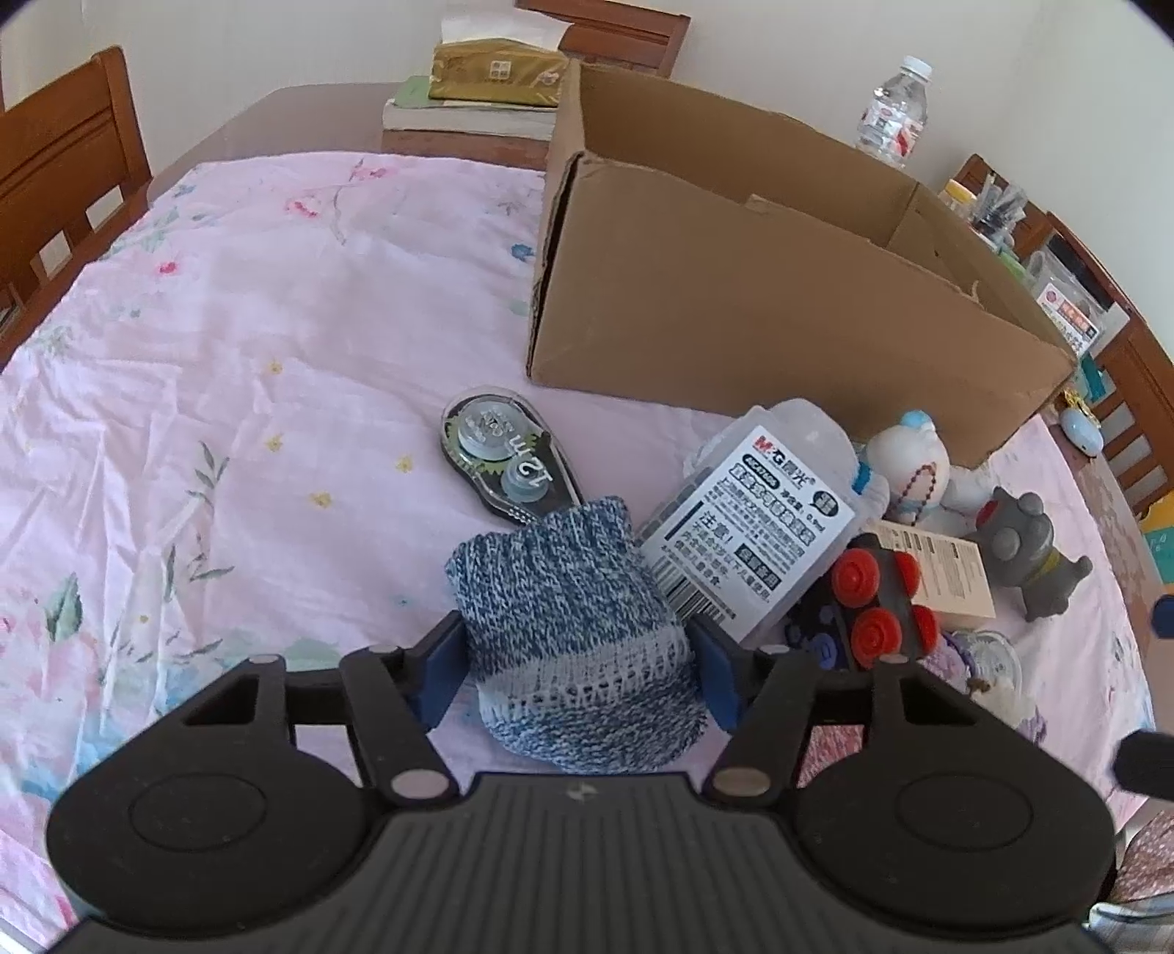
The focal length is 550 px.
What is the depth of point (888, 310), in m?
0.187
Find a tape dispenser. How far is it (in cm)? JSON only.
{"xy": [507, 456], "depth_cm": 19.8}
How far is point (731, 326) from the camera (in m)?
0.203
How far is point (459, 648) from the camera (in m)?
0.128
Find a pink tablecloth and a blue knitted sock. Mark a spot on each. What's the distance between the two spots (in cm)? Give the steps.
Pink tablecloth: at (257, 331), depth: about 21.6 cm
Blue knitted sock: at (573, 632), depth: about 12.6 cm
Offset across the image: about 18.5 cm
Depth offset = 21.6 - 12.6 = 9.0 cm
Straight-line distance = sqrt(offset across the image^2 + depth offset^2) = sqrt(18.5^2 + 9.0^2) = 20.6 cm
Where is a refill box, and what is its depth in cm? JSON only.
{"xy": [756, 522], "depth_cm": 16.8}
